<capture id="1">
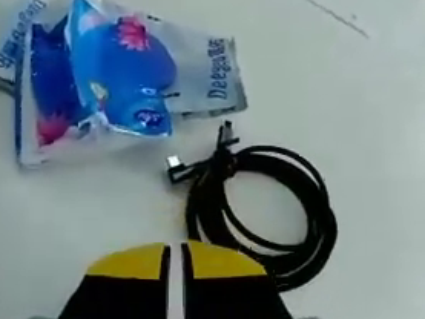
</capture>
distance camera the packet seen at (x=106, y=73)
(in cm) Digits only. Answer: 23.4
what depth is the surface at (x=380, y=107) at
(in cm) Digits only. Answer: 33.9
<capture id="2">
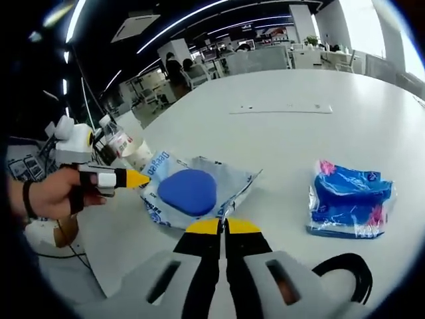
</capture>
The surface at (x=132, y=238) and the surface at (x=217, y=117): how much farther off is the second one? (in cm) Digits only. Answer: 24.1
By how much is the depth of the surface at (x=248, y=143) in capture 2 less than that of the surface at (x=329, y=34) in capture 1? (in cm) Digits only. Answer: 11.4
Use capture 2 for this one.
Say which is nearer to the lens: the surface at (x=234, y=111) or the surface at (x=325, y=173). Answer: surface at (x=325, y=173)
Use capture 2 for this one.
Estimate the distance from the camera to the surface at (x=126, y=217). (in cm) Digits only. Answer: 23.6
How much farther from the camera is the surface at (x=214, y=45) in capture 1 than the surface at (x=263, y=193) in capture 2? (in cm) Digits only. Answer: 10.5
